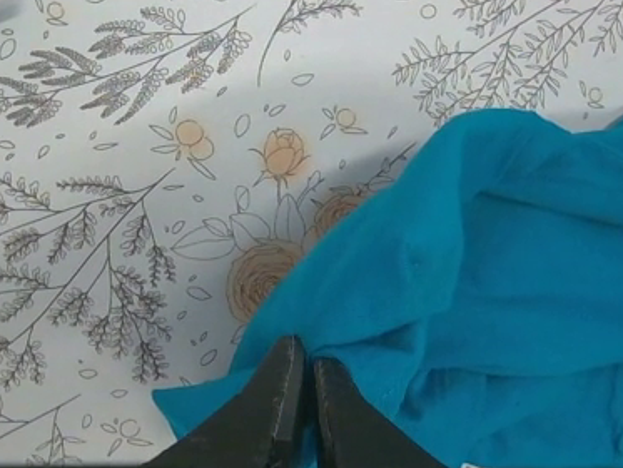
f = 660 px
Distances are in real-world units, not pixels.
- line length pixel (40, 396) to pixel (162, 353): 5.3 centimetres.
- range to pixel (266, 139): 26.9 centimetres.
- pixel (40, 396) farther than pixel (363, 465) by: 18.9 centimetres.
- pixel (162, 353) camera depth: 27.1 centimetres.
- depth reading for pixel (533, 281): 26.3 centimetres.
